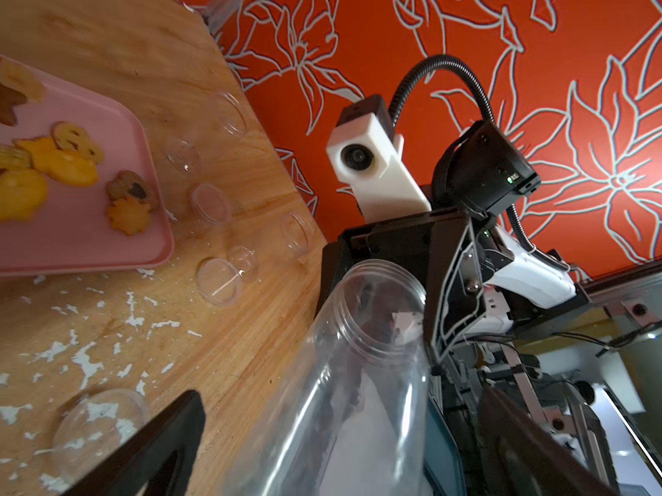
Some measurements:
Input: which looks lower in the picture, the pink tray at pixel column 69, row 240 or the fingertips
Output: the fingertips
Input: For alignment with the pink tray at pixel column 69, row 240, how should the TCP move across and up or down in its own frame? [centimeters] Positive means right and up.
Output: [-26.4, -3.3]
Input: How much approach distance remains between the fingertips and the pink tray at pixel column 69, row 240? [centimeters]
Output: 18.5
